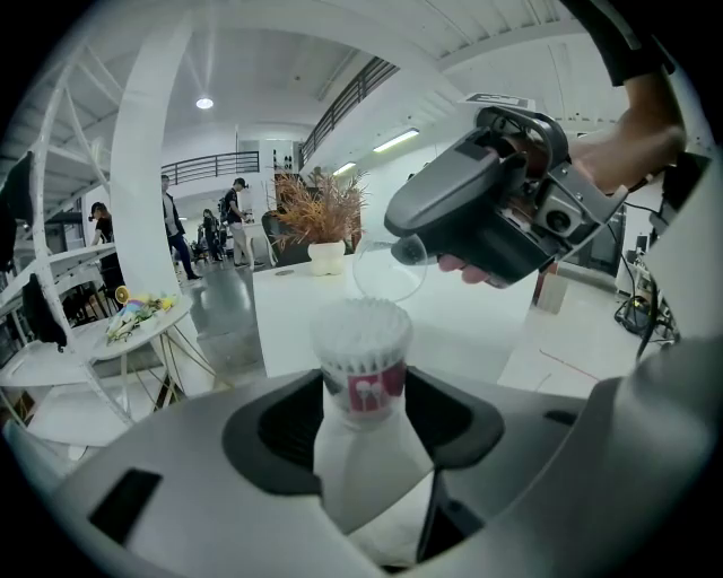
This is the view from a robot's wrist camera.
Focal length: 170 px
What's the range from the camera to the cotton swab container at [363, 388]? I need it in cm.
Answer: Approx. 7.4 cm
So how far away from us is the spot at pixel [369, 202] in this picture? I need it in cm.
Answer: Approx. 422.5 cm
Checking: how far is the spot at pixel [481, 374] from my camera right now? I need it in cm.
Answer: Approx. 12.8 cm
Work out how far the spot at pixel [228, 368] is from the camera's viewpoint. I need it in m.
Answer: Approx. 0.753 m
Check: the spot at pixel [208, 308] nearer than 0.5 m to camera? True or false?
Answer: False
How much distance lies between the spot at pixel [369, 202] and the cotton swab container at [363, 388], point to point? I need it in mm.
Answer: Approx. 4769 mm
